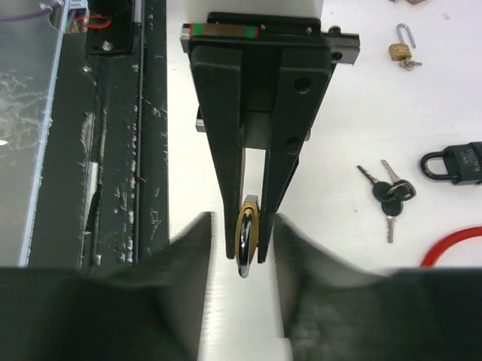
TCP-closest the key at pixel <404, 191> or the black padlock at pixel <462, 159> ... key
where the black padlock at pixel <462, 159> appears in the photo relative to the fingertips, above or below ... above
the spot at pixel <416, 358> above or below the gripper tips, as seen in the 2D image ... below
